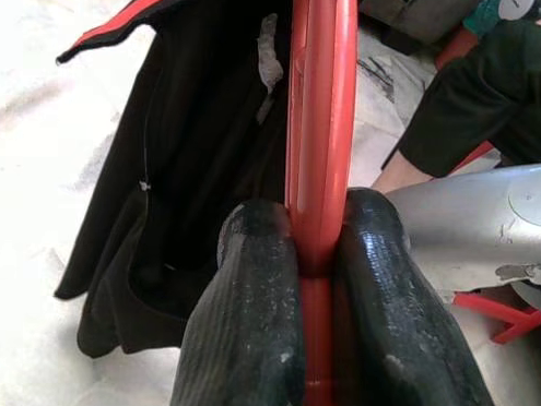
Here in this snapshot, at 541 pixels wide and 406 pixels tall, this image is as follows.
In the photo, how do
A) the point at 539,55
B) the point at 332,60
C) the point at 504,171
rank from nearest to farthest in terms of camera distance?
the point at 332,60 → the point at 504,171 → the point at 539,55

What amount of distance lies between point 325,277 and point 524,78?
0.686 metres

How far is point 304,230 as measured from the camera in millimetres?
76

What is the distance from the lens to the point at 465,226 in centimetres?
28.3

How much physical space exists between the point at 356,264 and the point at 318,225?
10 mm

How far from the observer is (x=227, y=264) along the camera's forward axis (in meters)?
0.070

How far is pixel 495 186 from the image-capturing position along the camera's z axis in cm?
28.0

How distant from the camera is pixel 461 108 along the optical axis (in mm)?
688

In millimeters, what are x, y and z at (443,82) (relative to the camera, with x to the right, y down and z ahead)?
(279, -194, 707)

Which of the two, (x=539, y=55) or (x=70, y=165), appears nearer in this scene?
(x=539, y=55)

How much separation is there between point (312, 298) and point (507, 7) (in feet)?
4.848

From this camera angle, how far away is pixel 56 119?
3.173ft

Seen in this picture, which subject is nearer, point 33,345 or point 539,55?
point 539,55

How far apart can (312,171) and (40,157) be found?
3.165ft

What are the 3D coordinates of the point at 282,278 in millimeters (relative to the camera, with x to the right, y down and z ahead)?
(2, 11, 65)

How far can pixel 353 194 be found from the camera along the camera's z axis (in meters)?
0.085

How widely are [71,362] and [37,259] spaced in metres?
0.197

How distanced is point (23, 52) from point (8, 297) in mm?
590

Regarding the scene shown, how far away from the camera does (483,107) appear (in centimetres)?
67.4

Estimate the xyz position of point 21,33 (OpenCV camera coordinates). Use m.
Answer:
(-0.594, -0.406, 1.048)

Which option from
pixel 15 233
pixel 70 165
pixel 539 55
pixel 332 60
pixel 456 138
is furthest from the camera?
pixel 70 165

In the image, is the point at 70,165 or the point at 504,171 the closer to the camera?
the point at 504,171

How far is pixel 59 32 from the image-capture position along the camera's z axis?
1098 millimetres
